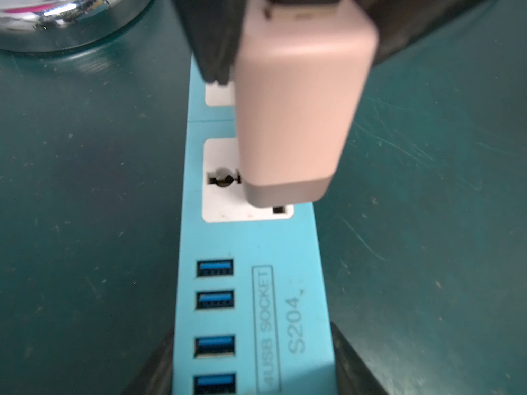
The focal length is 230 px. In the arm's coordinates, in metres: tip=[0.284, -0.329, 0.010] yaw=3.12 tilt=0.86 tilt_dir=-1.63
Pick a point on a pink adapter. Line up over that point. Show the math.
Pink adapter: pixel (300, 107)
Going straight down, the gripper lands at: (256, 334)
Offset right in the picture ~ 0.006 m
Offset up in the picture ~ 0.047 m
Picture right, in the arm's axes = (cos(yaw), sin(yaw)) = (cos(3.12), sin(3.12)) = (-1.000, 0.022)
Picture up, in the arm's axes = (-sin(yaw), cos(yaw)) = (-0.022, -1.000)
Move = offset right * picture right + offset up * picture up = 0.006 * (-1.000, 0.022) + 0.047 * (-0.022, -1.000) = (-0.007, -0.047) m
Goal = tip + move = (0.284, -0.329) + (-0.007, -0.047) = (0.277, -0.376) m
Length of the move = sqrt((-0.007)**2 + (-0.047)**2) = 0.048 m
Lined up already (within 0.02 m)? 0.048 >= 0.02, so no
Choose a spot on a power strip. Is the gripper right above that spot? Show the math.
Power strip: pixel (250, 244)
Going straight down, the gripper lands at: (256, 334)
Offset right in the picture ~ -0.004 m
Offset up in the picture ~ 0.029 m
Picture right, in the arm's axes = (cos(yaw), sin(yaw)) = (cos(3.12), sin(3.12)) = (-1.000, 0.022)
Picture up, in the arm's axes = (-sin(yaw), cos(yaw)) = (-0.022, -1.000)
Move = offset right * picture right + offset up * picture up = -0.004 * (-1.000, 0.022) + 0.029 * (-0.022, -1.000) = (0.003, -0.029) m
Goal = tip + move = (0.284, -0.329) + (0.003, -0.029) = (0.287, -0.358) m
Length of the move = sqrt(0.003**2 + (-0.029)**2) = 0.029 m
Lined up (within 0.02 m)? 0.029 >= 0.02, so no
